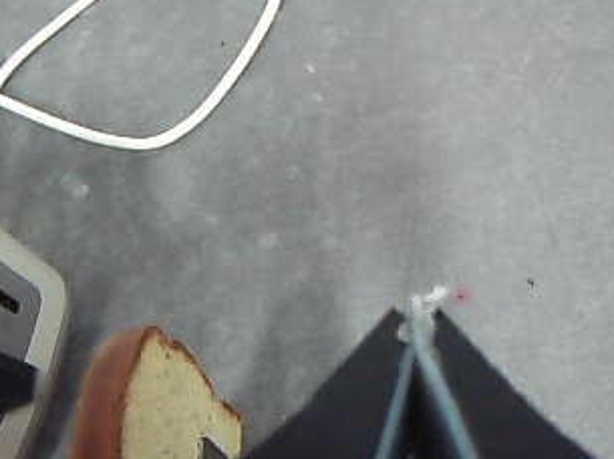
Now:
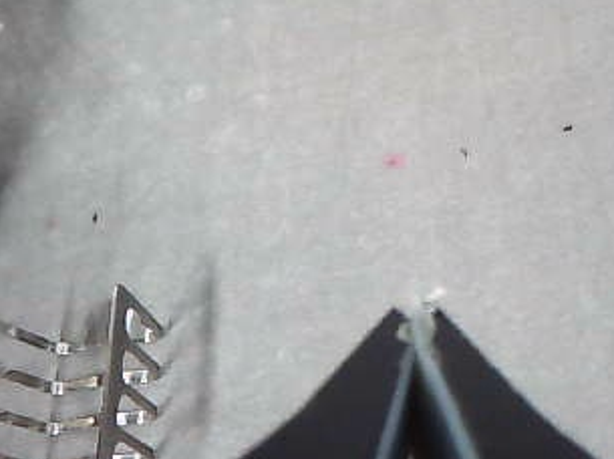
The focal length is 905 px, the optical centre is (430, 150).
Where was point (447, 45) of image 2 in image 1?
[506, 177]
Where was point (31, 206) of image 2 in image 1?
hidden
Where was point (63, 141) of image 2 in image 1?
[146, 296]
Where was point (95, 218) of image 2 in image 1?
hidden
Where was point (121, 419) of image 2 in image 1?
out of view
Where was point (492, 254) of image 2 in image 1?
[566, 386]
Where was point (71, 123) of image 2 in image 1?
[153, 277]
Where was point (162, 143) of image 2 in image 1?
[238, 292]
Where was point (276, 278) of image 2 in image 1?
hidden
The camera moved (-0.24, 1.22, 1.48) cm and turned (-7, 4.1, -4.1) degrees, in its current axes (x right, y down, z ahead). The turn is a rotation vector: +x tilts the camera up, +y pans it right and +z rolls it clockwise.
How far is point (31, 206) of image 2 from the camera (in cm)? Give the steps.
In image 1: hidden, so can't triangulate
Depth ≈ 48.2 cm
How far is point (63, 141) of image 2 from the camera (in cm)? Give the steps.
In image 1: (146, 296)
Lens distortion: small
Corrected for the turn = (146, 296) rotated by (7, -4.1, 4.1) degrees = (71, 163)
Shift in y = 163 - 141 = 22 px
Pixels from centre = 163 - 150 = 13 px
Depth = (focal length * move down - pixels from centre * move ahead) / shift = (905 * 1.22 - 13 * 1.48) / 22 = (1104.1 - 19.24) / 22 = 1084.86 / 22 = 49.3 cm
